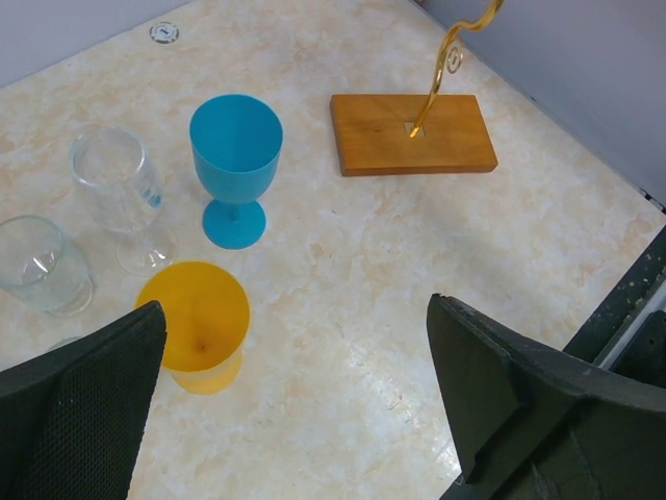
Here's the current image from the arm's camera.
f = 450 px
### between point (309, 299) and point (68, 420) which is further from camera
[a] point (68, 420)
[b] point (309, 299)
b

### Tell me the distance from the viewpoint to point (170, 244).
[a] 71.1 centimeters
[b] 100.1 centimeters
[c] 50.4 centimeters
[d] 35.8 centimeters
c

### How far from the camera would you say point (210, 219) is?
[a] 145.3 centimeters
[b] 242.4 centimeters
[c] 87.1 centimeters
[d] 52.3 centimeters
d

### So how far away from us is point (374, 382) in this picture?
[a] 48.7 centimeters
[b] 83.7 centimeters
a

